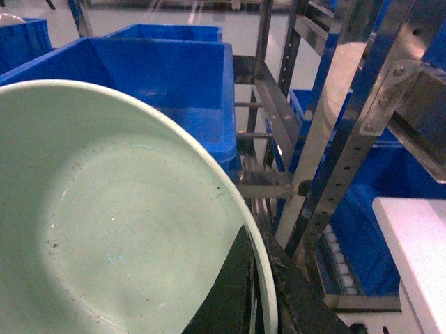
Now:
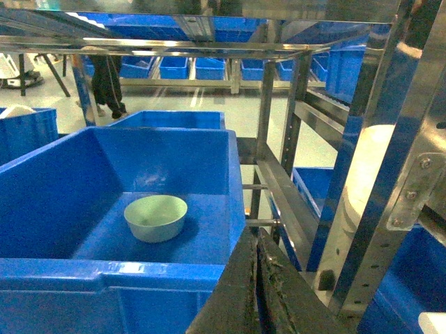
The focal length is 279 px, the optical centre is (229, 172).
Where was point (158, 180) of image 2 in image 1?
[157, 94]
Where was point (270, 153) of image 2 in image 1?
[267, 72]
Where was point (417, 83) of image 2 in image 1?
out of view
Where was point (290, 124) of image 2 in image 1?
[289, 41]
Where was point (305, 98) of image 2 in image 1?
[307, 12]
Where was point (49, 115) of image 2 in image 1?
[41, 27]
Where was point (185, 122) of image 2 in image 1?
[182, 36]
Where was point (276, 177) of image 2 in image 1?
[271, 95]
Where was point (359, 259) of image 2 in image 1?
[335, 162]
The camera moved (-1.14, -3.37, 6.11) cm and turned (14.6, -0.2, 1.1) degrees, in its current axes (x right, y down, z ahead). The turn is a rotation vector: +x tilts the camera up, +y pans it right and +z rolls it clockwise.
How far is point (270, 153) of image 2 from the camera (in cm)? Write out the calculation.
Same point in image 1: (267, 72)
Lens distortion: small
Without the rotation = (267, 72) rotated by (-14.6, 0.2, -1.1) degrees = (265, 146)
Disparity in y = 146 - 153 = -7 px, too small to triangulate
Depth by eye: about 105.0 cm
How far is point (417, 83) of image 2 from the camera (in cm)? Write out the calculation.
Same point in image 1: out of view, so can't triangulate
Depth by eye: about 28.5 cm
